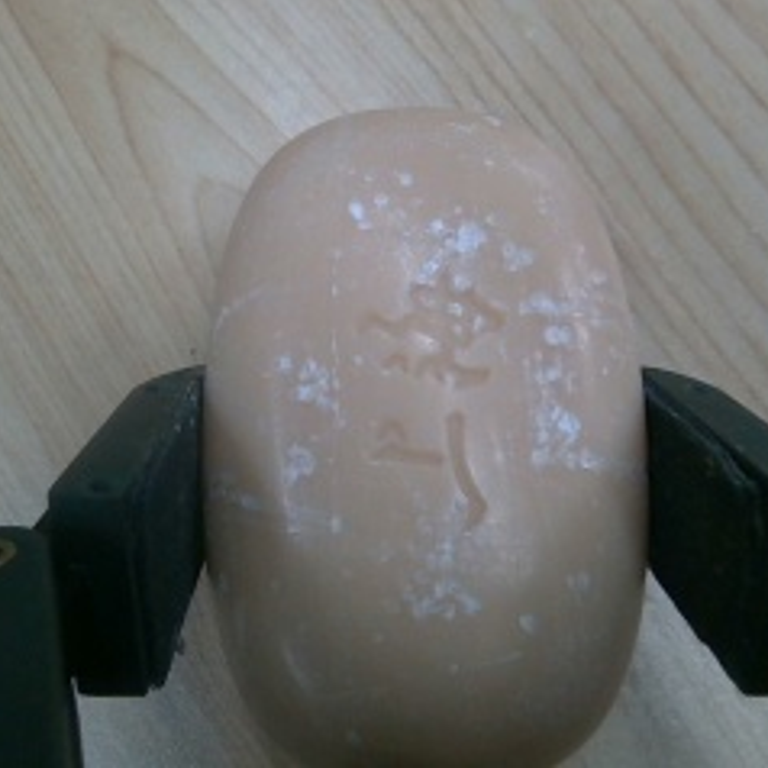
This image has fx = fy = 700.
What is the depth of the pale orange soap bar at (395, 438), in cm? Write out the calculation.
Real span ≈ 4.9 cm
Edge pixels: (204, 438), (643, 438)
Span in the image = 643 − 204 = 439 px
Distance = focal length × real span / span in the image = 700 × 4.9 / 439 = 7.8 cm
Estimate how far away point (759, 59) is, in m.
0.12
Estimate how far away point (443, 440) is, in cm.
7.2
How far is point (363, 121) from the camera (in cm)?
8.7
